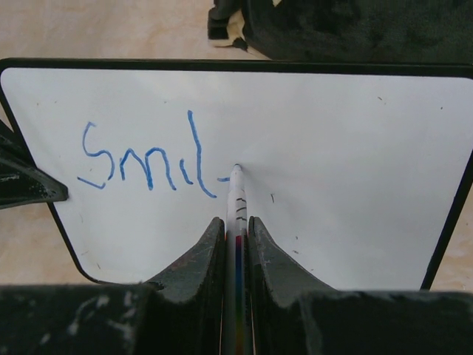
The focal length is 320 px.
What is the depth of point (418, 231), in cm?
19.2
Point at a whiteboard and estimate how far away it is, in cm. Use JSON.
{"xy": [355, 140], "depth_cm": 17.3}
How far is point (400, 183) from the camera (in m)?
0.18
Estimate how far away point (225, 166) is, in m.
0.20
